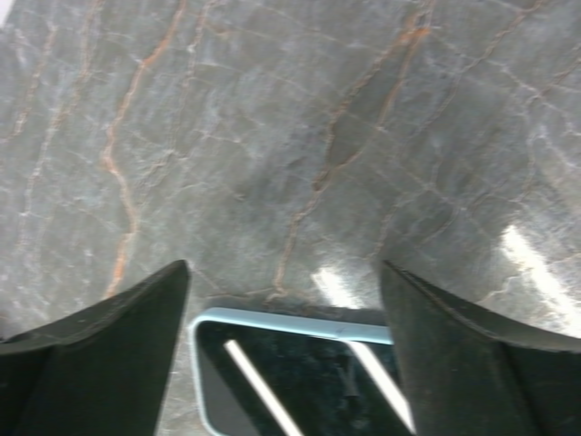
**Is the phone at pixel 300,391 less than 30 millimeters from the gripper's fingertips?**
No

